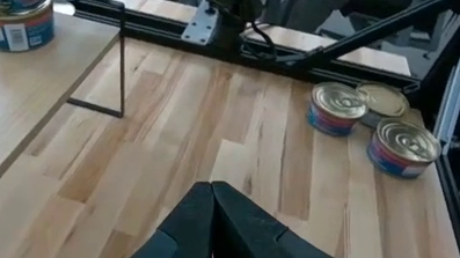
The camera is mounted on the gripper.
[request] How far to the side of the end effector does the tin at (x=16, y=26) lie?
a. left 18 centimetres
b. right 18 centimetres
[reply] a
[request] The tin at (x=16, y=26): how far in front of the fingers, along the direction the hand points?
a. 31 centimetres
b. 83 centimetres
c. 50 centimetres
[reply] a
